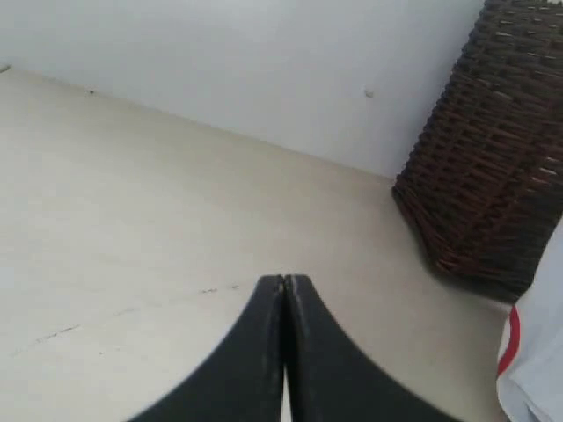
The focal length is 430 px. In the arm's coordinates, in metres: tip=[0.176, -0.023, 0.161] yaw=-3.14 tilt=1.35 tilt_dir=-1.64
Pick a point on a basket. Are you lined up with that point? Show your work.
Basket: at (493, 168)
Going straight down, the gripper lands: below the picture
Offset right in the picture ≈ 0.246 m
Offset up in the picture ≈ 0.303 m
Picture right, in the arm's axes = (cos(yaw), sin(yaw)) = (cos(-3.14), sin(-3.14)) = (-1.000, -0.002)
Picture up, in the arm's axes = (-sin(yaw), cos(yaw)) = (0.002, -1.000)
Move = offset right × picture right + offset up × picture up = 0.246 × (-1.000, -0.002) + 0.303 × (0.002, -1.000) = (-0.245, -0.303) m
Goal = tip + move = (0.176, -0.023) + (-0.245, -0.303) = (-0.069, -0.326) m
Distance to move = √((-0.245)² + (-0.303)²) = 0.390 m
Lined up (within 0.02 m)? 0.390 ≥ 0.02, so no
